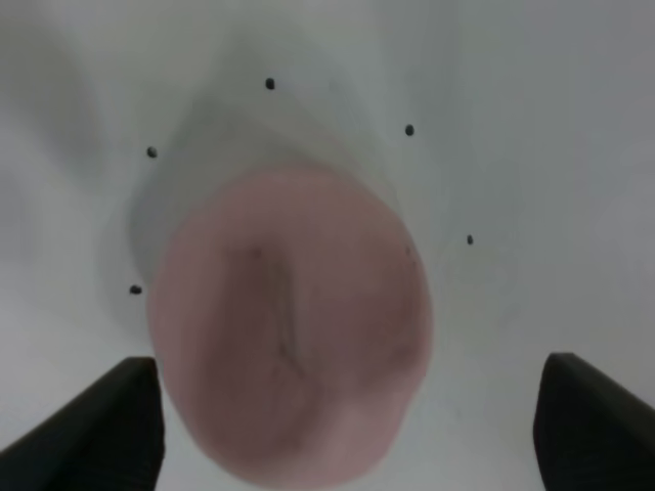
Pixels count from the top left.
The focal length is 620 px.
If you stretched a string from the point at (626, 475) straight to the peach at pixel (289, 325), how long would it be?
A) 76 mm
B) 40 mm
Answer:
A
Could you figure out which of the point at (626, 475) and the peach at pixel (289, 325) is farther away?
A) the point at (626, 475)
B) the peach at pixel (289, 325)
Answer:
B
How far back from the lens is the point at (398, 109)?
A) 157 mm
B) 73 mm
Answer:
A
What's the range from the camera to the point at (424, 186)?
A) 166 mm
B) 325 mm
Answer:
A
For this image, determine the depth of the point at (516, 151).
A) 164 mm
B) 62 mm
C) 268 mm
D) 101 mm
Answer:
A
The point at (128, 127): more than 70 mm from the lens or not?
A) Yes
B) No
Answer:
A
